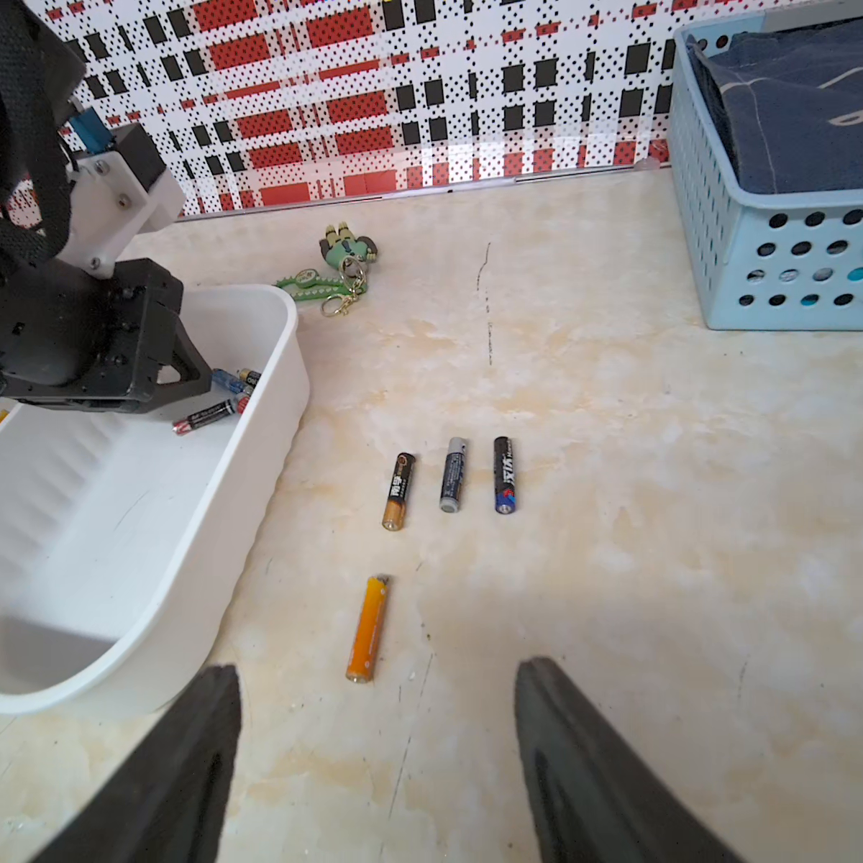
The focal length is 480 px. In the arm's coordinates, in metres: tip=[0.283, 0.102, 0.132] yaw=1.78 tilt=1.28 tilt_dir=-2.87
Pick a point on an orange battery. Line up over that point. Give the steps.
Orange battery: pixel (374, 606)
Going straight down, the gripper lands at: (443, 826)
Gap right in the image ≈ -0.023 m
Gap up in the image ≈ 0.076 m
Image right, in the arm's axes = (cos(yaw), sin(yaw)) = (cos(1.78), sin(1.78)) = (-0.208, 0.978)
Image up, in the arm's axes = (-sin(yaw), cos(yaw)) = (-0.978, -0.208)
Move = gap right × image right + gap up × image up = -0.023 × (-0.208, 0.978) + 0.076 × (-0.978, -0.208) = (-0.070, -0.038) m
Goal = tip + move = (0.283, 0.102) + (-0.070, -0.038) = (0.213, 0.064) m
Distance to move = √((-0.070)² + (-0.038)²) = 0.080 m
Already lined up (within 0.02 m)? 0.080 ≥ 0.02, so no
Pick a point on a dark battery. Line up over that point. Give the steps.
Dark battery: pixel (503, 465)
Going straight down, the gripper lands at: (443, 826)
Gap right in the image ≈ 0.050 m
Gap up in the image ≈ 0.142 m
Image right, in the arm's axes = (cos(yaw), sin(yaw)) = (cos(1.78), sin(1.78)) = (-0.208, 0.978)
Image up, in the arm's axes = (-sin(yaw), cos(yaw)) = (-0.978, -0.208)
Move = gap right × image right + gap up × image up = 0.050 × (-0.208, 0.978) + 0.142 × (-0.978, -0.208) = (-0.149, 0.019) m
Goal = tip + move = (0.283, 0.102) + (-0.149, 0.019) = (0.134, 0.121) m
Distance to move = √((-0.149)² + 0.019²) = 0.150 m
Already lined up (within 0.02 m)? 0.150 ≥ 0.02, so no
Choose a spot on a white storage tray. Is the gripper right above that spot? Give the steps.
White storage tray: pixel (52, 585)
Going straight down, the gripper lands at: (443, 826)
Gap right in the image ≈ -0.216 m
Gap up in the image ≈ 0.110 m
Image right, in the arm's axes = (cos(yaw), sin(yaw)) = (cos(1.78), sin(1.78)) = (-0.208, 0.978)
Image up, in the arm's axes = (-sin(yaw), cos(yaw)) = (-0.978, -0.208)
Move = gap right × image right + gap up × image up = -0.216 × (-0.208, 0.978) + 0.110 × (-0.978, -0.208) = (-0.063, -0.234) m
Goal = tip + move = (0.283, 0.102) + (-0.063, -0.234) = (0.220, -0.132) m
Distance to move = √((-0.063)² + (-0.234)²) = 0.242 m
Lined up (within 0.02 m)? 0.242 ≥ 0.02, so no
